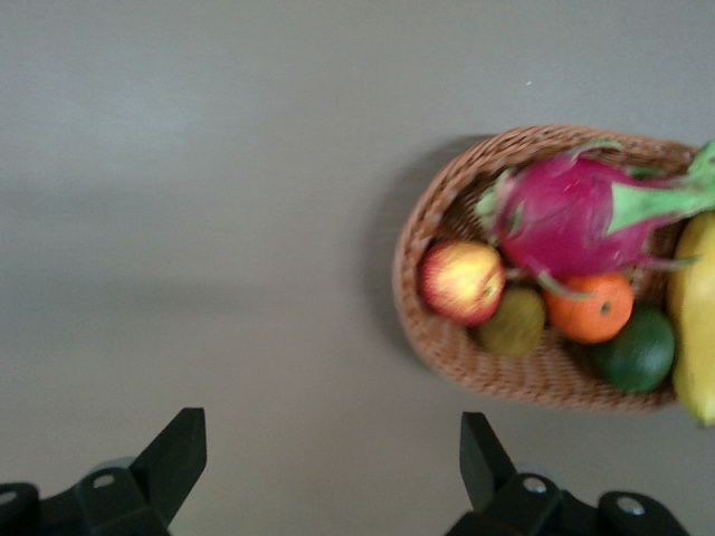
**Question:** Which direction would be a mistaken instruction for sliding from the tangerine near (592, 318) over to the apple in this image, right or left?
**Answer:** right

**Question:** Suppose the robot wants the yellowish-green fruit near (690, 285) to leave its view as fast as possible. Should it rotate the camera left or right?
**Answer:** left

**Question:** Would nudging the apple leftward in the camera's view give it more room from the dragon fruit near (572, 214)?
**Answer:** yes

**Question:** When adding a border on one side to centre the dragon fruit near (572, 214), which side is left without a border, right or left?
**Answer:** left

**Question:** Would rotating the camera to the left push the yellowish-green fruit near (690, 285) further from the centre of view?
**Answer:** yes

